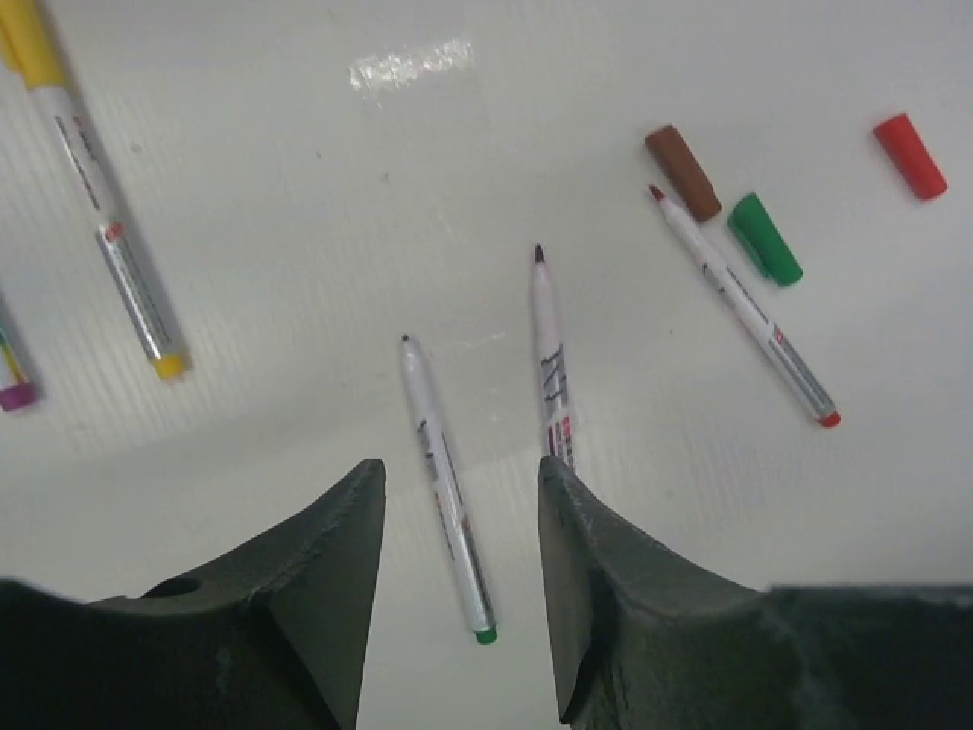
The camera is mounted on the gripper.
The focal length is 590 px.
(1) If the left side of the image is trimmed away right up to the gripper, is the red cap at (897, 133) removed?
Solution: no
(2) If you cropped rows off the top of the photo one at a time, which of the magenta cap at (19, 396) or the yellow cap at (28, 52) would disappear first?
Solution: the yellow cap
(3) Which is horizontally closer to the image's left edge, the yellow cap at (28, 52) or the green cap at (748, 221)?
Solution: the yellow cap
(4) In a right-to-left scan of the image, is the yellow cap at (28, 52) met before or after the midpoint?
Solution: after
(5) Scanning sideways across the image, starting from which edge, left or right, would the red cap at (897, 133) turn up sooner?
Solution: right
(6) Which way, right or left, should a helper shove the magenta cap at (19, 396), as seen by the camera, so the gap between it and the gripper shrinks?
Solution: right
